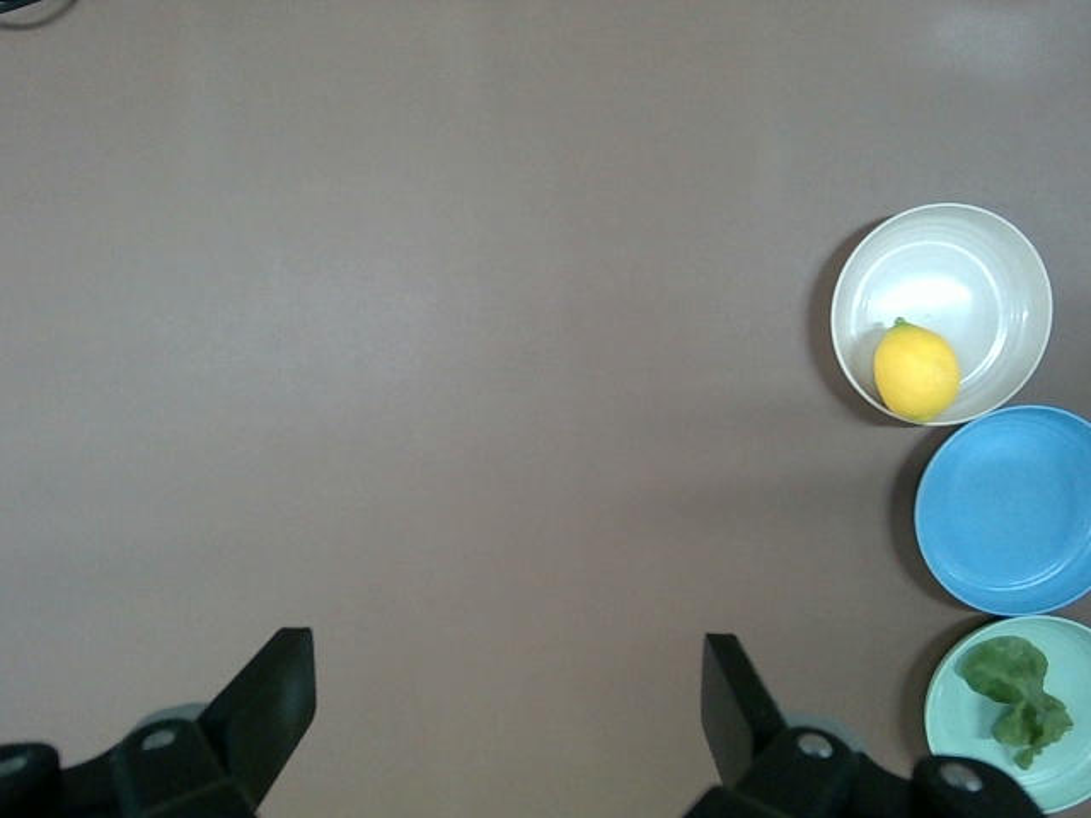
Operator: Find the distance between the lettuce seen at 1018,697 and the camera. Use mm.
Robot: 612 millimeters.
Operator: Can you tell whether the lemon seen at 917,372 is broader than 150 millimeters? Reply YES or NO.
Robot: NO.
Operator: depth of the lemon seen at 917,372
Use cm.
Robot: 55.8 centimeters.
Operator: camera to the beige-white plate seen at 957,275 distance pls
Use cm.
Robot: 60.1 centimeters.
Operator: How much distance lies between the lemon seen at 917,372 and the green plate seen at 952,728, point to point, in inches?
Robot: 14.0 inches.
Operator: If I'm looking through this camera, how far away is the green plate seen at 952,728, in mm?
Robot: 634 millimeters.
